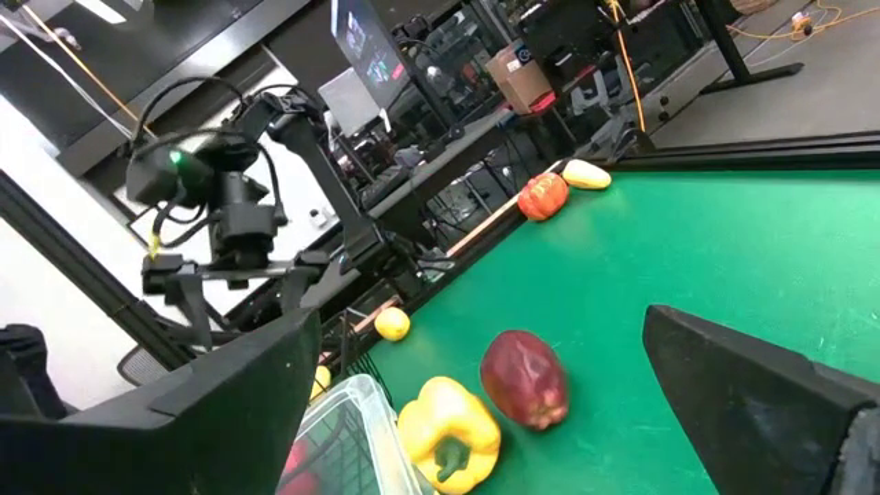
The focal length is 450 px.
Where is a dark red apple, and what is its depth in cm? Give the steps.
Location: (523, 381)
Edges: (489, 343), (563, 417)
Span in the image = √((563 − 489)² + (417 − 343)²) = 105 px
Real span ≈ 7.9 cm
Distance = focal length × real span ÷ span in the image = 450 × 7.9 ÷ 105 = 33.9 cm
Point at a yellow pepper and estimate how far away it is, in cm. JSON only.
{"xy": [447, 429], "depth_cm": 32.4}
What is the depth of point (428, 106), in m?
1.171
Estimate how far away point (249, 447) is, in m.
0.076
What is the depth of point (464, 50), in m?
2.766
